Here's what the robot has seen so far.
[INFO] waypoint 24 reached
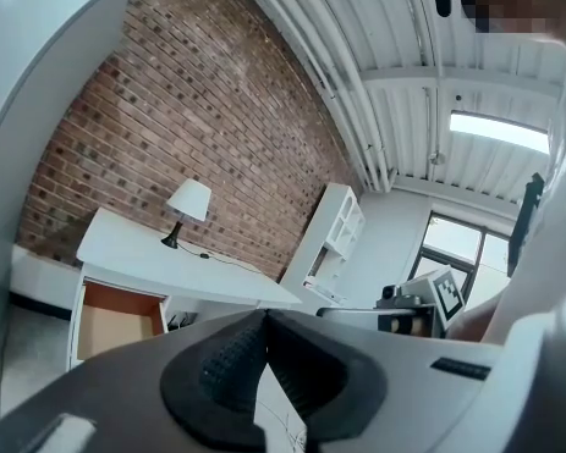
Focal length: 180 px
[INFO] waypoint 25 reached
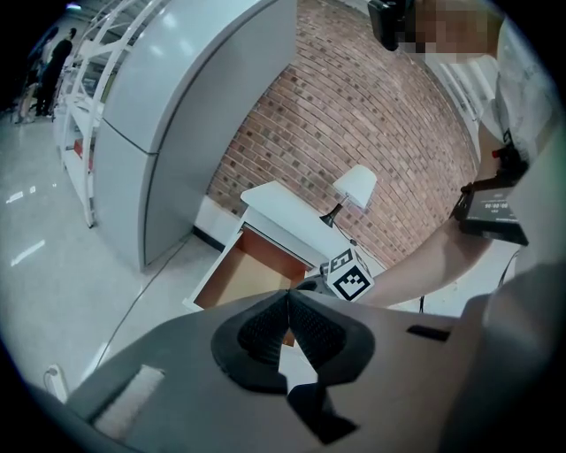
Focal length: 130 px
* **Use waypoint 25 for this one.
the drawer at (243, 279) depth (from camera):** 17.4in
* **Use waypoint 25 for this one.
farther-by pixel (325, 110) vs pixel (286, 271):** 6.2in
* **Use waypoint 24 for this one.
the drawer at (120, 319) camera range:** 19.2in
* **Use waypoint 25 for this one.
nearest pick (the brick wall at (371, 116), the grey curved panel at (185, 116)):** the grey curved panel
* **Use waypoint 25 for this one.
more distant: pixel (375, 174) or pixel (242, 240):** pixel (375, 174)
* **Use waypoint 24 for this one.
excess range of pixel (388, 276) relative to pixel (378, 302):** 88.5in
